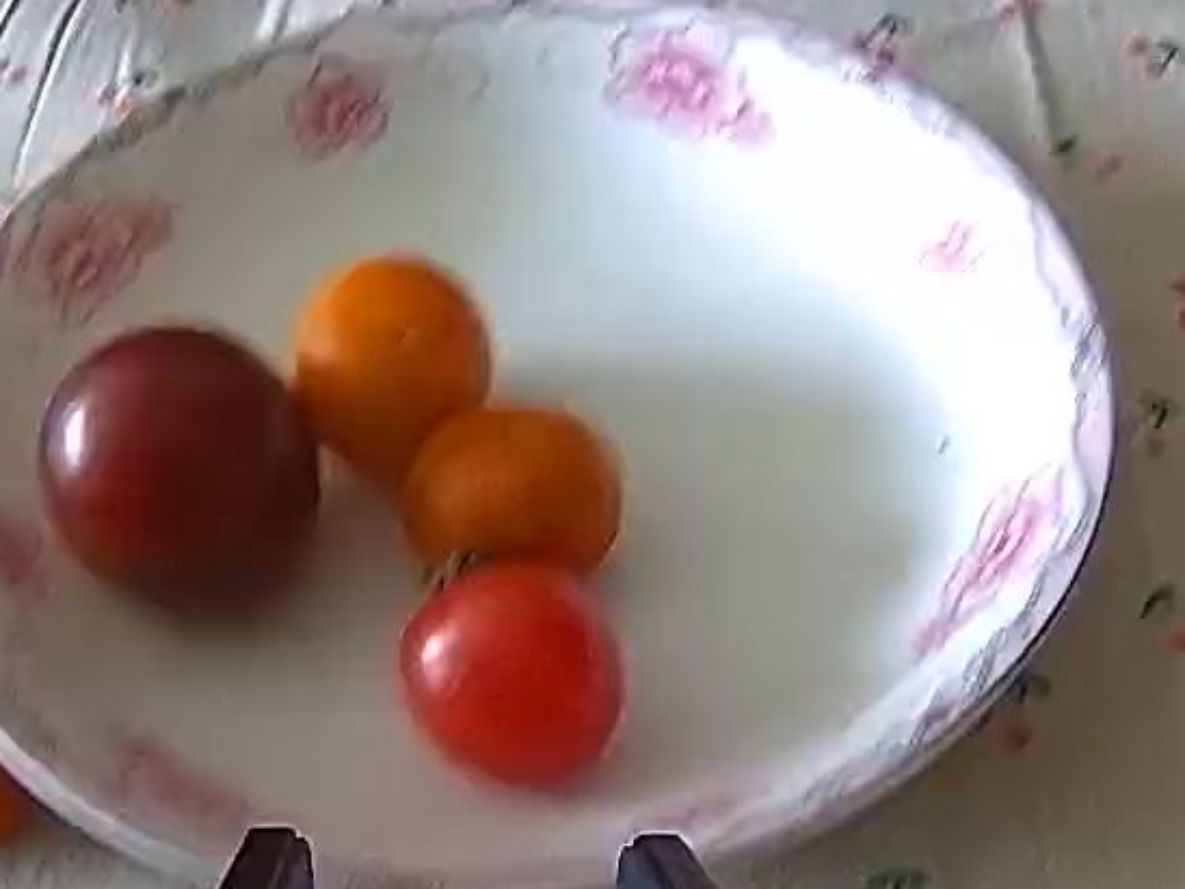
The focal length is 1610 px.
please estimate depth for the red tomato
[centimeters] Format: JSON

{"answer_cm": 19.9}

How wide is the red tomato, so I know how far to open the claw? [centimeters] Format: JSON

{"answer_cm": 2.9}

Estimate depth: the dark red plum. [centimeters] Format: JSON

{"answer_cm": 21.5}

